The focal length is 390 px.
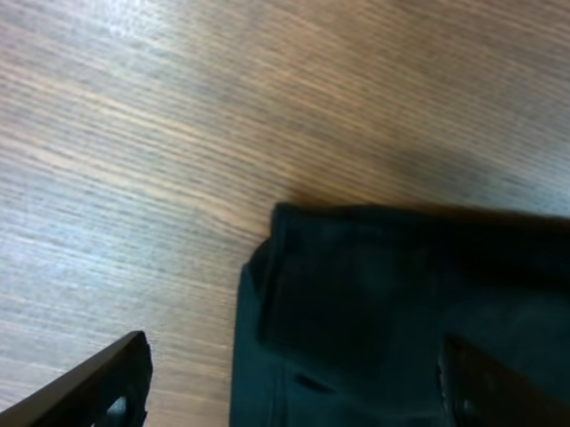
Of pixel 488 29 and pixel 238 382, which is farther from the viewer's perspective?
pixel 238 382

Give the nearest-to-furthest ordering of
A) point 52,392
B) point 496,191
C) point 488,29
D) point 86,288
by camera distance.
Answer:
point 52,392 → point 488,29 → point 496,191 → point 86,288

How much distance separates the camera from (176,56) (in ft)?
0.436

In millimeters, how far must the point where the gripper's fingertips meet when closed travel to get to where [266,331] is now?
64

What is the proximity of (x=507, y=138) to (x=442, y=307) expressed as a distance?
7.1 centimetres

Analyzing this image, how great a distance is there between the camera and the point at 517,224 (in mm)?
155

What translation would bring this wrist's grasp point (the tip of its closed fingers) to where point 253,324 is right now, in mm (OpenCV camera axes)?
(-15, 13, 70)

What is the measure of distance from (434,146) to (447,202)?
24mm

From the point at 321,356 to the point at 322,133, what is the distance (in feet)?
0.298

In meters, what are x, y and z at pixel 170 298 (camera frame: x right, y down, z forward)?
(-0.050, 0.037, 0.171)

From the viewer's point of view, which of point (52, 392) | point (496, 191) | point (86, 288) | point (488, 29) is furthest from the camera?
point (86, 288)

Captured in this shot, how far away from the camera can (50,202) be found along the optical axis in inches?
6.07

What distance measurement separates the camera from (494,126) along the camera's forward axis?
0.458 feet

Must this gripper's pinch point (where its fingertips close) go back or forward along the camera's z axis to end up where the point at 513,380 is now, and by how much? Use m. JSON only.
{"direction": "back", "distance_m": 0.029}

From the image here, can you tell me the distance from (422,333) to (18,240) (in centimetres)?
17.2

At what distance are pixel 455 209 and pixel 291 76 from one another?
8.3cm

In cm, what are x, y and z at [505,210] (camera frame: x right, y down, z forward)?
(8.9, -0.1, 15.3)

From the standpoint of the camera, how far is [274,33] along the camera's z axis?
0.425 ft

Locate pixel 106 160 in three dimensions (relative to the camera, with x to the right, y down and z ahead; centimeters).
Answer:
(-6.7, -2.0, 14.7)

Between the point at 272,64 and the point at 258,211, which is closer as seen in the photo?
the point at 272,64

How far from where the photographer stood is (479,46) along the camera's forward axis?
0.130 m

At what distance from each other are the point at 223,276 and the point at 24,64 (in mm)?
106

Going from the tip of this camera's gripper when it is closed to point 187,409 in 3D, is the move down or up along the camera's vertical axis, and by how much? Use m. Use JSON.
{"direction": "down", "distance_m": 0.067}

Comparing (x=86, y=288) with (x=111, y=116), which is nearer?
(x=111, y=116)

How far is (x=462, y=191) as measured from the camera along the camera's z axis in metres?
0.150

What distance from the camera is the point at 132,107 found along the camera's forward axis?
14.0 centimetres

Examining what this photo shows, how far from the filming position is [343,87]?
0.136m
